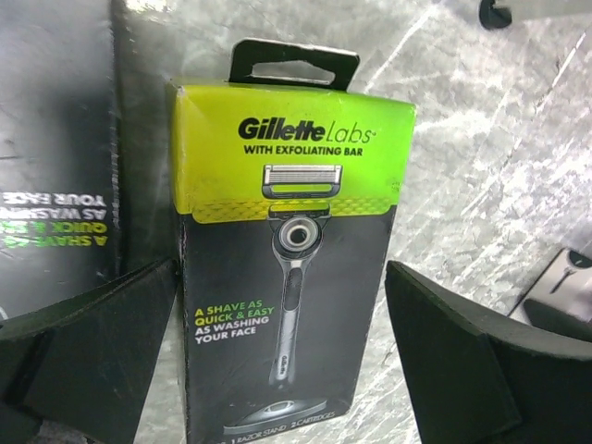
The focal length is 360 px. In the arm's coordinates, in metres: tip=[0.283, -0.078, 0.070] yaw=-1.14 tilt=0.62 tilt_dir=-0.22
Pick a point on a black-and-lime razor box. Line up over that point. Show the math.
Black-and-lime razor box: at (294, 277)
Spot straight below the gripper: (280, 267)
Gap right in the image ≈ 0.004 m
Gap up in the image ≈ -0.002 m
Image right, in the arm's axes = (cos(yaw), sin(yaw)) = (cos(-1.14), sin(-1.14)) = (0.418, -0.909)
Image up, in the arm's axes = (-sin(yaw), cos(yaw)) = (0.909, 0.418)
Move = gap right × image right + gap up × image up = 0.004 × (0.418, -0.909) + (-0.002) × (0.909, 0.418) = (0.000, -0.004) m
New position = tip + move = (0.283, -0.078) + (0.000, -0.004) = (0.283, -0.082) m
Distance to move = √(0.000² + (-0.004)²) = 0.004 m
Lined up before the move (within 0.02 m)? 0.004 < 0.02, so yes
